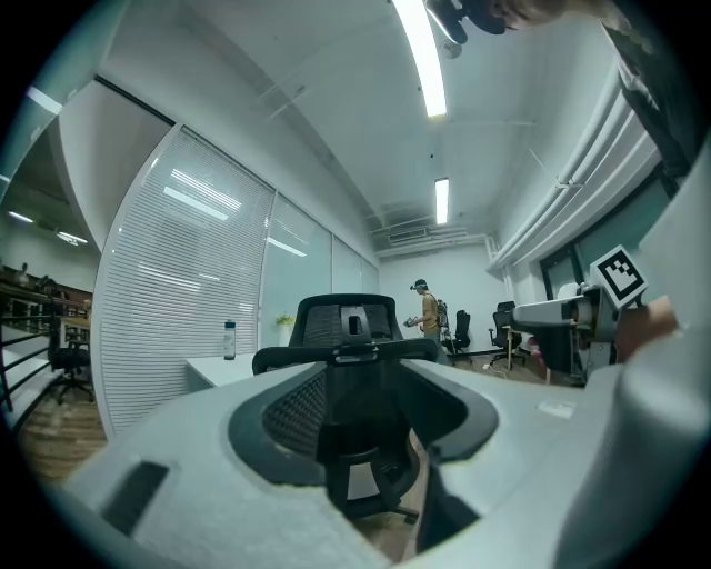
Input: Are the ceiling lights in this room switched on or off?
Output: They are on.
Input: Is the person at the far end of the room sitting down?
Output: No, they're standing.
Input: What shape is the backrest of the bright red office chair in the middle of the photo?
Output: That chair is black, not red.
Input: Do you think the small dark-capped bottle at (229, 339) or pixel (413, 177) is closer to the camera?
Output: The small dark-capped bottle at (229, 339).
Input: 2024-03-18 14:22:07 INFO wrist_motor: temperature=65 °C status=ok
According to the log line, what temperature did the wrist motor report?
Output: The wrist motor reported a temperature of 65 °C.
